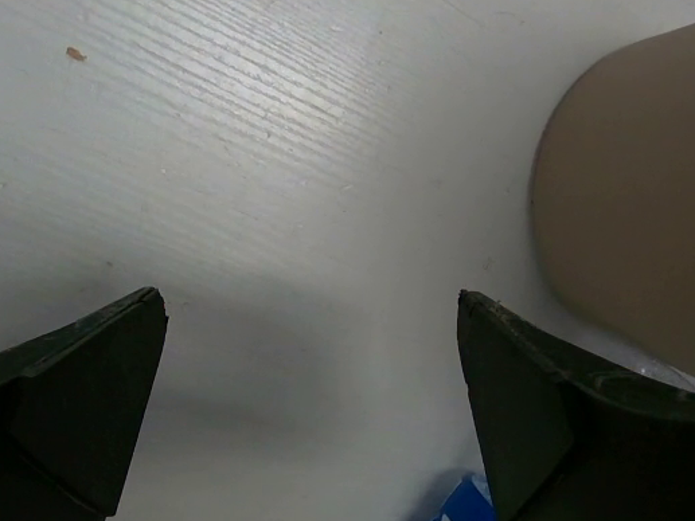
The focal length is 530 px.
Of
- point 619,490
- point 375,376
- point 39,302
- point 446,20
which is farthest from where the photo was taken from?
point 375,376

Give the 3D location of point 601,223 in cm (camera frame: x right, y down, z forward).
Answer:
(10.4, -1.5, 21.8)

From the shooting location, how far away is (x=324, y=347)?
0.240m

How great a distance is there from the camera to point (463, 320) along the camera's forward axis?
145 millimetres

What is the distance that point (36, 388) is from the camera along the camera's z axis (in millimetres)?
83

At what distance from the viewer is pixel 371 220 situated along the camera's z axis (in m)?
0.236

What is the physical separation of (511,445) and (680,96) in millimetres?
151

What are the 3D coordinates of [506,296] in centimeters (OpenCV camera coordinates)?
(7.9, 1.8, 26.7)

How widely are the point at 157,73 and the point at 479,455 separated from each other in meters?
0.239

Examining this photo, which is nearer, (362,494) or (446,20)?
(446,20)

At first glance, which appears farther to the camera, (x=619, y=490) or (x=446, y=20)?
(x=446, y=20)

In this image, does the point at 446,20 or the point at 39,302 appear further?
the point at 446,20

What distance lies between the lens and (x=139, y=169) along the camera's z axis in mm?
201

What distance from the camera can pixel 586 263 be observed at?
0.233 m

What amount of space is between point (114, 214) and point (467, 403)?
7.47 inches

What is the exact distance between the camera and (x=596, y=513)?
0.076m

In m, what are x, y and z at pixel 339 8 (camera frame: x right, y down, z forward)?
(-0.003, -0.104, 0.214)

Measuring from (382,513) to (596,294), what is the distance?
148 mm

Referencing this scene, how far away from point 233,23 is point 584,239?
172mm

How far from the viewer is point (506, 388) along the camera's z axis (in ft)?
0.360

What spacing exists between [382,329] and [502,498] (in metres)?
0.136

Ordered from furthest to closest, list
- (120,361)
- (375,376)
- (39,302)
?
(375,376), (39,302), (120,361)

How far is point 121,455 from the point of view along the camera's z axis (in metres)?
0.119
